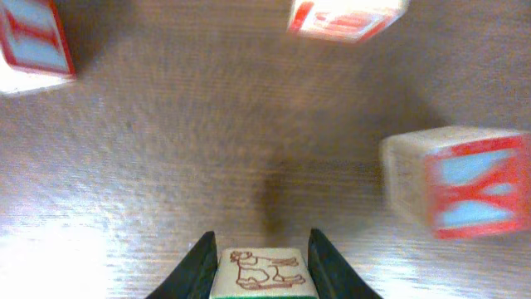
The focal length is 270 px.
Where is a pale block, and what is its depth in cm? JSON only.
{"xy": [260, 272], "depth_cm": 7.9}
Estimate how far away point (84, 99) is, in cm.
10.5
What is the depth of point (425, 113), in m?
0.108
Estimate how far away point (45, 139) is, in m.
0.107
